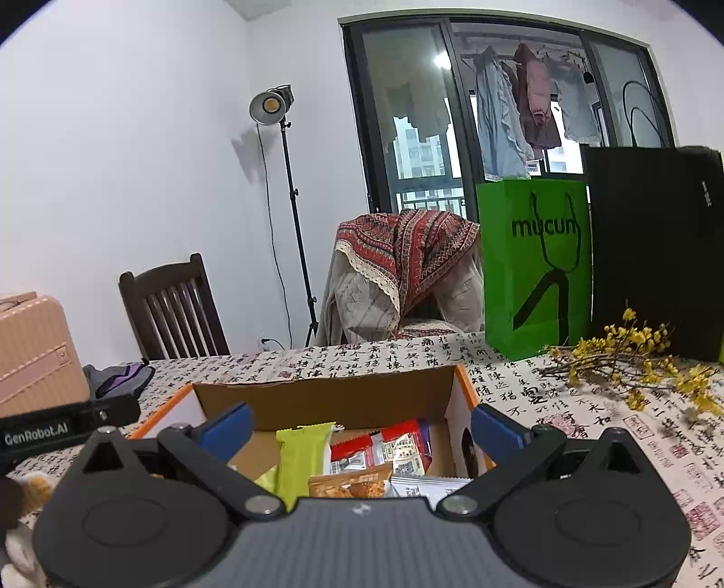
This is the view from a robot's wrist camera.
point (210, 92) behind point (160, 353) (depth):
0.326 m.
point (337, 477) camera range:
0.219 m.
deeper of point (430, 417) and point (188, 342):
Point (188, 342).
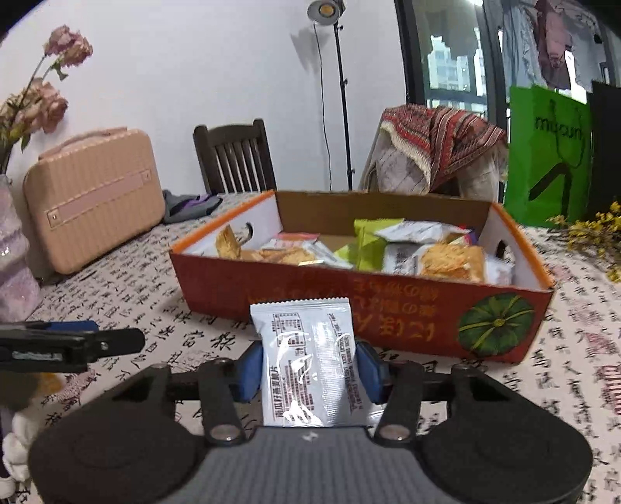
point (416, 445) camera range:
0.051 m.
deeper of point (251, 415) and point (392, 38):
Point (392, 38).
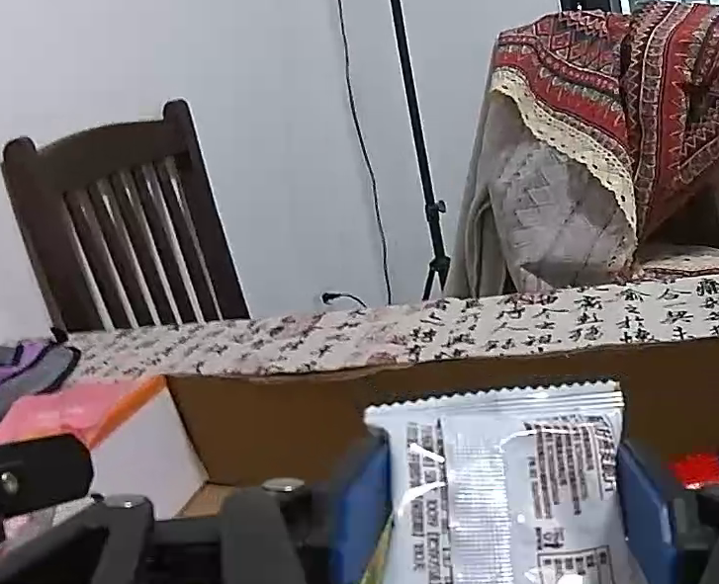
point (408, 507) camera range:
0.133 m.
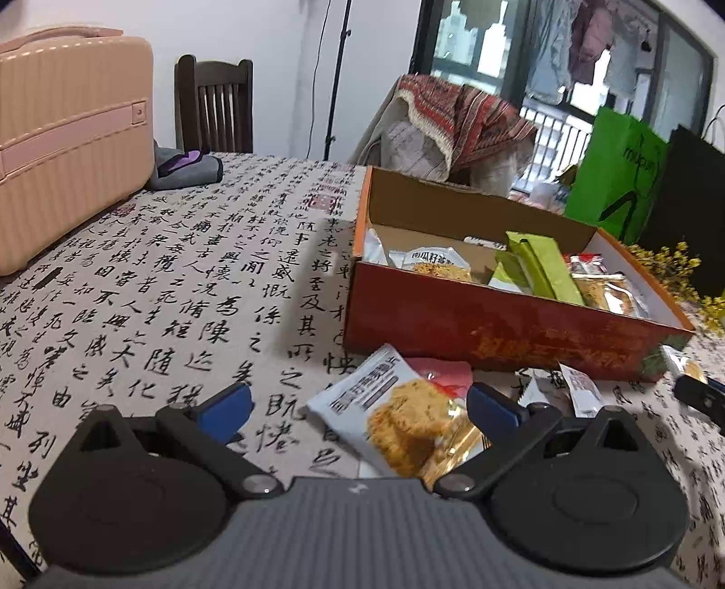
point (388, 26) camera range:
1.312 m.
